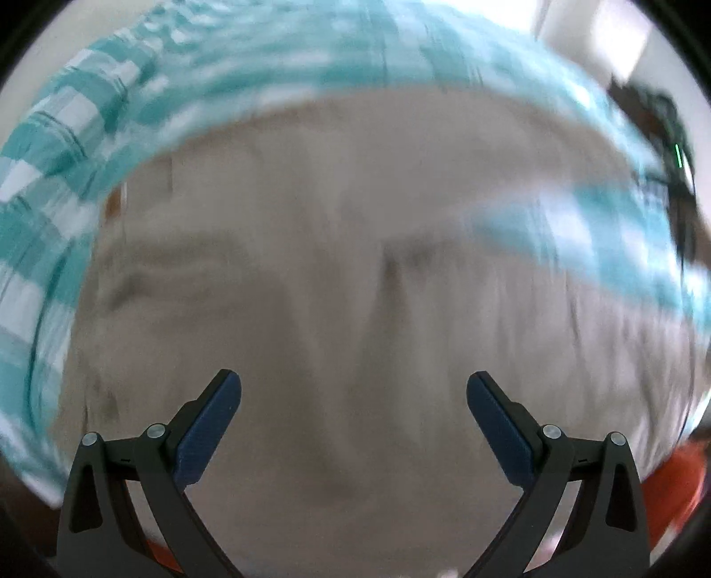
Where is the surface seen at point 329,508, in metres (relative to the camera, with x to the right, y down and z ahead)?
(-0.014, 0.135, 0.133)

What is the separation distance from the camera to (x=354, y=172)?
24.3 centimetres

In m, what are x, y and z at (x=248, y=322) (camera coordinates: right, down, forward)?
(-0.067, 0.018, 0.168)

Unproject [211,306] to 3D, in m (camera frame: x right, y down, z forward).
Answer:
(-0.096, 0.009, 0.171)

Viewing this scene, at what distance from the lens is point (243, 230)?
20.7 centimetres

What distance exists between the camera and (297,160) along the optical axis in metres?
0.248

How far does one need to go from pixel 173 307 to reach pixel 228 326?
0.170ft

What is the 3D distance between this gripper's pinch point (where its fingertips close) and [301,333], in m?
0.053

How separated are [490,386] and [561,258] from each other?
21.5cm

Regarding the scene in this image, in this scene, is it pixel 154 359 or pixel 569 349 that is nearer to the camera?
pixel 154 359

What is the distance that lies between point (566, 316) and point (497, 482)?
0.507 feet

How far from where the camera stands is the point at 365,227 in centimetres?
21.4

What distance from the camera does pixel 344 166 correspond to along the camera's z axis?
0.245 m

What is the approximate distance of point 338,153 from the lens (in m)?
0.252

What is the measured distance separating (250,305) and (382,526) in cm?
17.1

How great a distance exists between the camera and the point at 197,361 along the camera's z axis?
15.9cm

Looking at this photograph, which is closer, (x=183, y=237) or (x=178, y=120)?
(x=183, y=237)

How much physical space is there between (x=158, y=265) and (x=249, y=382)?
12.4 centimetres

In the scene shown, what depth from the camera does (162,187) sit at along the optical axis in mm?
233

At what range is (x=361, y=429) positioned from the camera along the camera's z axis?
0.520 feet

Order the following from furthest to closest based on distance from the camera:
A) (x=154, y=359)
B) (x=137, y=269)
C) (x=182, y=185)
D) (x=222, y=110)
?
(x=222, y=110) > (x=182, y=185) > (x=137, y=269) > (x=154, y=359)

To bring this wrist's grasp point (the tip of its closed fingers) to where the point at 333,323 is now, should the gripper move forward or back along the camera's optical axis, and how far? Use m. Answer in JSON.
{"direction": "forward", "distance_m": 0.049}

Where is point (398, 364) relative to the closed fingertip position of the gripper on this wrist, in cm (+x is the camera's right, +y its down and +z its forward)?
(3.2, 1.3, 4.7)

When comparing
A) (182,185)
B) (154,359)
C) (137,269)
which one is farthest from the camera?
(182,185)

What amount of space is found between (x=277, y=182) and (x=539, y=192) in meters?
0.285

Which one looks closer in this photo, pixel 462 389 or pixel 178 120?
pixel 462 389

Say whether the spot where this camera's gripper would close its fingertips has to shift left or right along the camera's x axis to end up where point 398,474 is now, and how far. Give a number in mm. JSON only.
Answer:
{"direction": "right", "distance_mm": 30}
